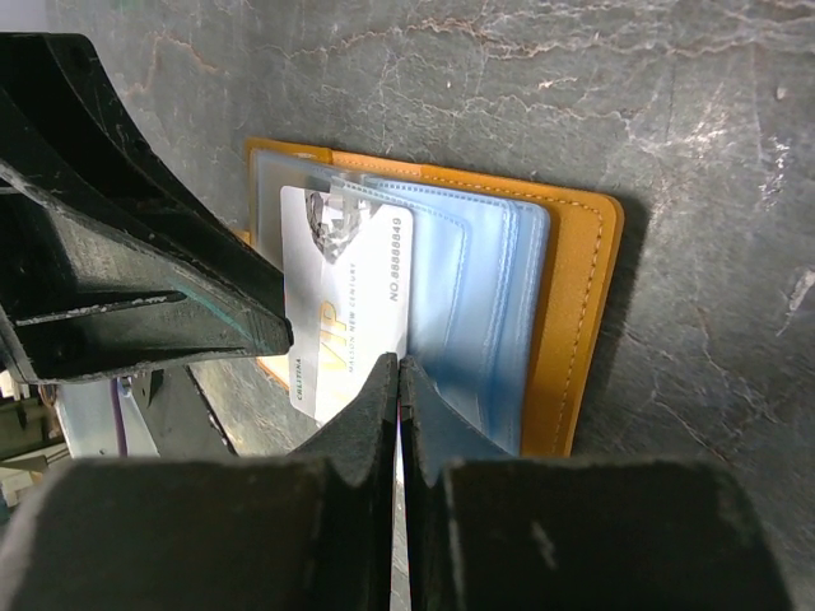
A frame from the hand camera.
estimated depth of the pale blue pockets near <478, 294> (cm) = 12.6
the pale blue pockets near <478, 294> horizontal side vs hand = right
